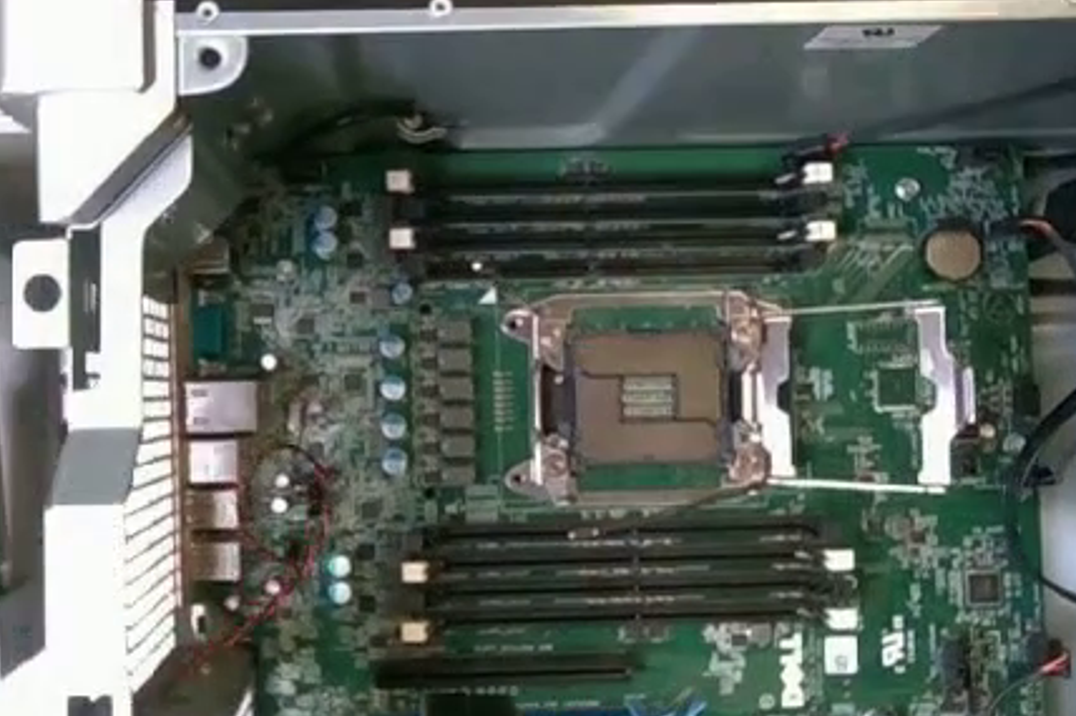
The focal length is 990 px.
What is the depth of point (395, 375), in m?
0.360
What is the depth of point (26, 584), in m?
0.362
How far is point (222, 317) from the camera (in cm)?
35.6
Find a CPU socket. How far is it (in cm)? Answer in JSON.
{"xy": [649, 380], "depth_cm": 35.9}
